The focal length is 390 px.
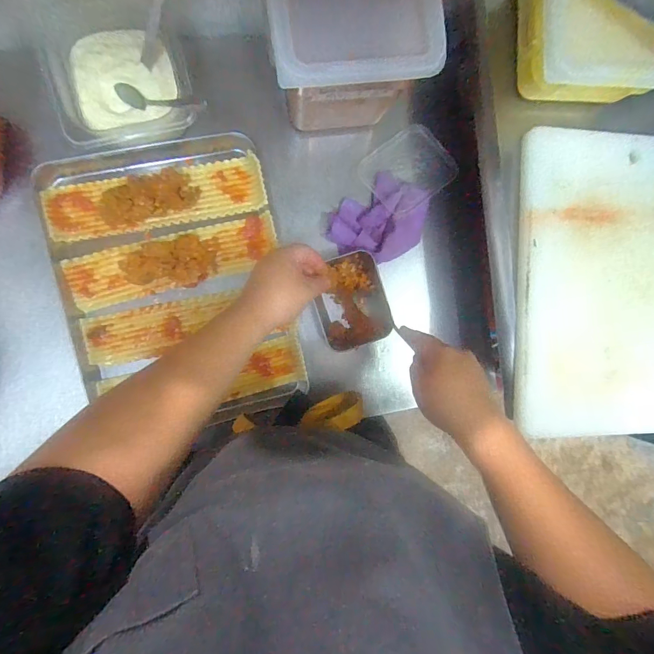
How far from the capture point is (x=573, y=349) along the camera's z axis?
0.529m

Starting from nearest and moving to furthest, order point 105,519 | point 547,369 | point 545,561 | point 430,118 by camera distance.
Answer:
point 105,519
point 545,561
point 547,369
point 430,118

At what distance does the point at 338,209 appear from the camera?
0.598 metres

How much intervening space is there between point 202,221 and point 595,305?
1.845 ft

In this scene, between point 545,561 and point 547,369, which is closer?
point 545,561

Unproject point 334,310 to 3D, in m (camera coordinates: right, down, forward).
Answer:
(0.012, -0.026, 0.608)

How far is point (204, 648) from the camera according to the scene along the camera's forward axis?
0.567 ft

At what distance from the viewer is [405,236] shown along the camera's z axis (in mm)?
592

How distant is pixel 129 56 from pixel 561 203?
1.924 feet

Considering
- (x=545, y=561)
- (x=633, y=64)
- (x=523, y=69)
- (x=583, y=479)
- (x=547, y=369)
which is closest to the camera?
(x=545, y=561)

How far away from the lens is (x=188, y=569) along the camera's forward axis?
0.218 metres

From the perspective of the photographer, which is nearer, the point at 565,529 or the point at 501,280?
the point at 565,529

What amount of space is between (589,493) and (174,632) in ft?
5.843

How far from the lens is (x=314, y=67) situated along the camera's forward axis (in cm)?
42.5

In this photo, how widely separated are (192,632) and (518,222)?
20.78 inches

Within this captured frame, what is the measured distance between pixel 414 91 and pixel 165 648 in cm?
73.1

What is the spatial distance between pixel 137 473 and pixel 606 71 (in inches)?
23.38

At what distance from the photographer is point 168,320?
0.569 metres

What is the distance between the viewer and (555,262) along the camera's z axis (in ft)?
1.686

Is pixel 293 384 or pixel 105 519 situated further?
pixel 293 384

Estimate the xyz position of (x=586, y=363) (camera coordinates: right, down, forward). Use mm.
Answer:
(352, 49, 529)

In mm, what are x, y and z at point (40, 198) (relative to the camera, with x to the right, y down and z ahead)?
(-387, -174, 527)

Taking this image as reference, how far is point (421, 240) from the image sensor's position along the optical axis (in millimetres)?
609
